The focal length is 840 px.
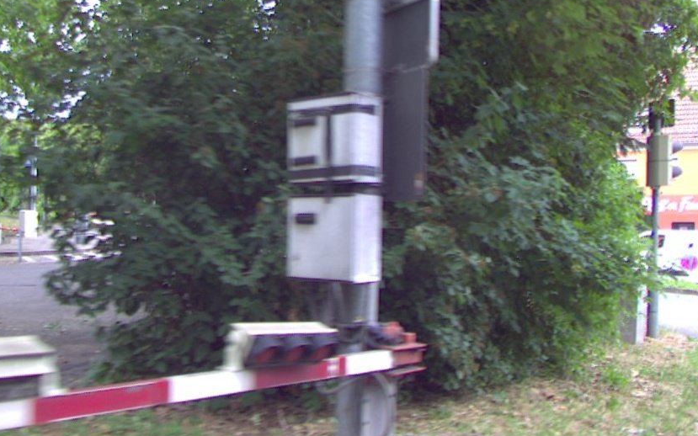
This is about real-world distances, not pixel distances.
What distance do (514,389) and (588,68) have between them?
9.85ft

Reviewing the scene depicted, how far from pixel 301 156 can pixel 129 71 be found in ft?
9.25

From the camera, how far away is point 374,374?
7.72m

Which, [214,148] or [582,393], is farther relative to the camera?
[582,393]

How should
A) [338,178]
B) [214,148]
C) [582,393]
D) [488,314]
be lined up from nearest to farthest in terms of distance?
[338,178], [214,148], [488,314], [582,393]

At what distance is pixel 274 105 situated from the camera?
6.85 m

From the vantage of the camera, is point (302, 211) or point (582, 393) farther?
point (582, 393)

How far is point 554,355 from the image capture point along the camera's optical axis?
885 cm

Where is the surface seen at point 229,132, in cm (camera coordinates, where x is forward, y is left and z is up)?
(577, 84, 57)

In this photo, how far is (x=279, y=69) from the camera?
6.16 meters

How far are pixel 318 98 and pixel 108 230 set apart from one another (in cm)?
250

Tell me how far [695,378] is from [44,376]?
22.3 feet

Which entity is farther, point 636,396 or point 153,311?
point 636,396

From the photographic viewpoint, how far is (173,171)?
683 cm

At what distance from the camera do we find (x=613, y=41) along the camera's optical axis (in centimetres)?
1231

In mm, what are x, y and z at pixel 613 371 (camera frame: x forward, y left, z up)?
(9207, -2641, -1528)

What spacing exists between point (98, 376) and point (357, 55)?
358 centimetres

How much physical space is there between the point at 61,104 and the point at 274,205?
203 centimetres

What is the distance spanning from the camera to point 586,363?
900 centimetres

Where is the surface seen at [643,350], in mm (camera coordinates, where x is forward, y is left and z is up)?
(11194, -3553, -1594)

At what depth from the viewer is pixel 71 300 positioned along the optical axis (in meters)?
5.84

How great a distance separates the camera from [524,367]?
7.85 meters

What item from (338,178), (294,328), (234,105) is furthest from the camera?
(234,105)
